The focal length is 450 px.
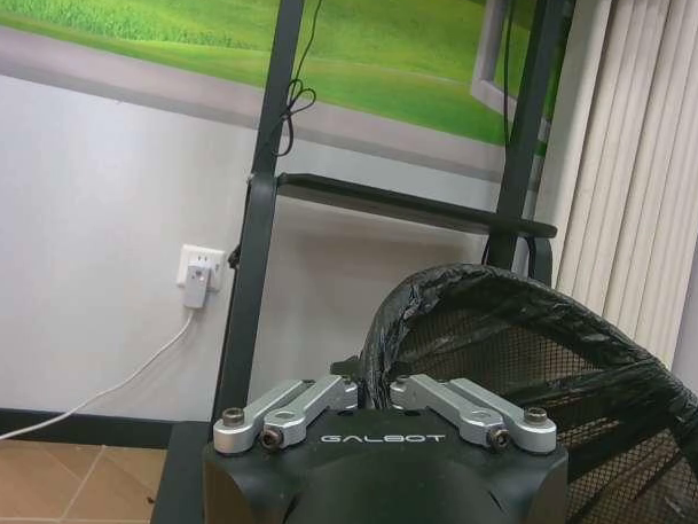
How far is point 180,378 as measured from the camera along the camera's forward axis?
3.070 feet

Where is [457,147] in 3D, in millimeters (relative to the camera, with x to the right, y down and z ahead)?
(246, -259, 1023)

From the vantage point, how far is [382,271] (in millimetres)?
1009

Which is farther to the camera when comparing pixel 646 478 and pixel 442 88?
pixel 442 88

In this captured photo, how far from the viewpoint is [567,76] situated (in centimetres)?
97.5

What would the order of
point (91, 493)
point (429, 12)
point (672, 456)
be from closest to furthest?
1. point (672, 456)
2. point (91, 493)
3. point (429, 12)

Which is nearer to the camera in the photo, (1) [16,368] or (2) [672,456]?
(2) [672,456]

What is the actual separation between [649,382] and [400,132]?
80.6cm

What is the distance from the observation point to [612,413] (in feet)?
0.90

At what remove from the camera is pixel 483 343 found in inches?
11.38

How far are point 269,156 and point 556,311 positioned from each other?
0.61 metres

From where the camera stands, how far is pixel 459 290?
11.02 inches

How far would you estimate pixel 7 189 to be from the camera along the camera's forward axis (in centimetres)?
83.3

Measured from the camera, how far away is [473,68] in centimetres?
101.2

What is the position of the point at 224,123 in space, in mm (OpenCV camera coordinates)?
(-251, -279, 907)

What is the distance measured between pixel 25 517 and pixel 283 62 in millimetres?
840

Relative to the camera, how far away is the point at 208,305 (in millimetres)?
932

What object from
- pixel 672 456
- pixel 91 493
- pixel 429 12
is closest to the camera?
pixel 672 456

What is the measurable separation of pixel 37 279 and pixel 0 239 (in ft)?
0.32

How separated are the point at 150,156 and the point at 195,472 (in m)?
0.59

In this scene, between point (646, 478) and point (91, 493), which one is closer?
point (646, 478)

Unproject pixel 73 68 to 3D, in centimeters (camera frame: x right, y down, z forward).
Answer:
(-51.5, -36.3, 83.7)

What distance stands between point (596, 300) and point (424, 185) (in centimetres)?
44.6
